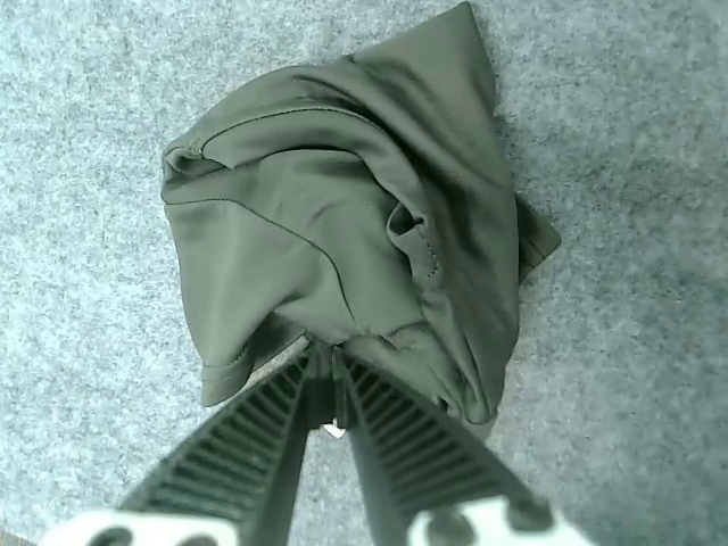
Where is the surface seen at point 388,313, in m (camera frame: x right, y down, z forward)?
(0.010, 0.015, 0.193)

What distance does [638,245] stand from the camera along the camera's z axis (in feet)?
0.794

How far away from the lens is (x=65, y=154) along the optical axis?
0.263 meters

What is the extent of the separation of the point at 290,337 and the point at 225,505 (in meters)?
0.167

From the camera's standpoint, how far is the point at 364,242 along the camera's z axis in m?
0.201

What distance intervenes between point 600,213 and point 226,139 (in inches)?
6.80

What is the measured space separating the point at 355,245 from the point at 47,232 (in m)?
0.175

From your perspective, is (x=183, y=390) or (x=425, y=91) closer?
(x=425, y=91)

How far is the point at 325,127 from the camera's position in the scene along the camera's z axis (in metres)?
0.210

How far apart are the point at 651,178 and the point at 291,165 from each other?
0.165 meters

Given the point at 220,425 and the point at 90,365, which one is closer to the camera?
the point at 220,425

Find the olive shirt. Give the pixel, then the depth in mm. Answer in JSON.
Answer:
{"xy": [342, 217], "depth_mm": 206}

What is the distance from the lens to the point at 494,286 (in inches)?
8.17

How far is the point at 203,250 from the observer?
24.8cm

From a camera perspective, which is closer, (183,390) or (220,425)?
(220,425)

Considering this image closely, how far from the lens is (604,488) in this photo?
0.840ft

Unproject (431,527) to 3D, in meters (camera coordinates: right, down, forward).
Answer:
(0.010, 0.036, 0.073)

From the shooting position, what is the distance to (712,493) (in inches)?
9.92
